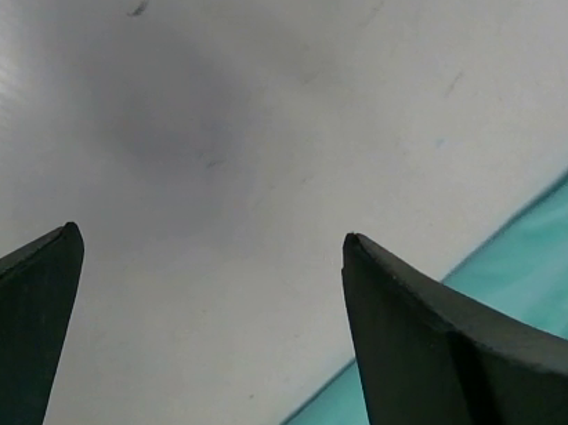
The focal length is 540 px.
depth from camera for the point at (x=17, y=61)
20.3 cm
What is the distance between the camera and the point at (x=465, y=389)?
7.7 cm
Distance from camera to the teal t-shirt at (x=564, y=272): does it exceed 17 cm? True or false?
true
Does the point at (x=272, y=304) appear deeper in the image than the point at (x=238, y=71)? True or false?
true
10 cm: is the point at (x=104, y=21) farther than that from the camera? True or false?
true
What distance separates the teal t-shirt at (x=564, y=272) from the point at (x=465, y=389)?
32.9 cm
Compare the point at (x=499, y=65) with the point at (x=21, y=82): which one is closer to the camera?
the point at (x=21, y=82)
